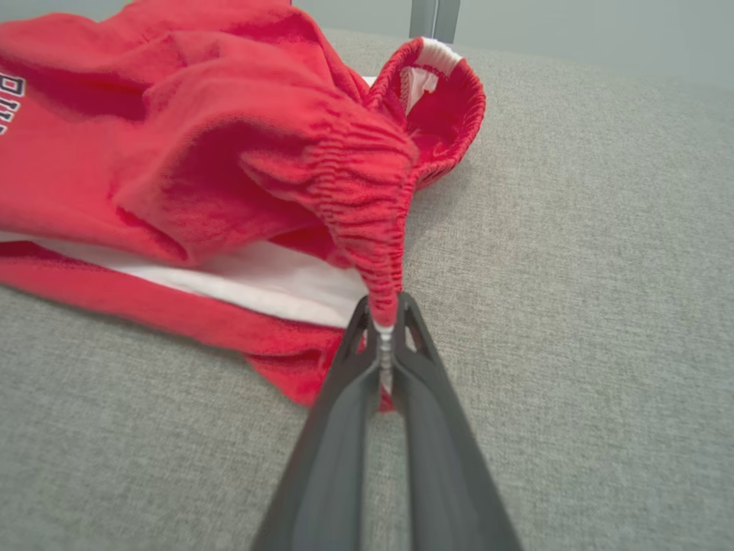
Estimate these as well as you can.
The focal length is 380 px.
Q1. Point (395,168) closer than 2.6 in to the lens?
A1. No

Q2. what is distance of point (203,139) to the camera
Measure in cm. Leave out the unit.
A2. 9.3

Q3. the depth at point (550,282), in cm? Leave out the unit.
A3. 15.5

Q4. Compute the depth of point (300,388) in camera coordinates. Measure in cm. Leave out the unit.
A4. 11.8

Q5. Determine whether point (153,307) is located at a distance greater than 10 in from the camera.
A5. No

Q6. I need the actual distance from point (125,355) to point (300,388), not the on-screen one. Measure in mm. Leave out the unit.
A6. 66

